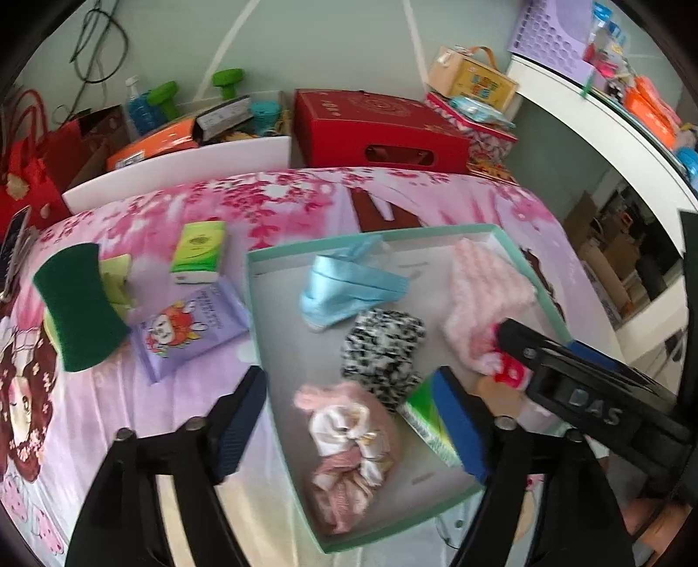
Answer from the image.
Question: How far is the green tissue pack near (x=201, y=251) from me, looking through this camera?
a: 14.2 inches
b: 8.4 inches
Answer: b: 8.4 inches

Question: The purple wipes pack near (x=188, y=327) — depth?
a: 27.9 inches
b: 14.0 inches
c: 7.0 inches
Answer: c: 7.0 inches

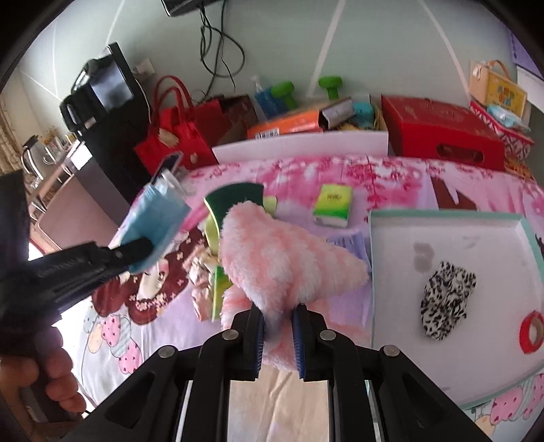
Question: How far is the point at (x=338, y=102) from me, looking through this camera?
a: 14.9 inches
b: 7.6 inches
Answer: a: 14.9 inches

Question: The green tissue pack near (x=332, y=204) — depth?
a: 5.4 inches
b: 10.6 inches
c: 2.8 inches
d: 1.4 inches
Answer: b: 10.6 inches

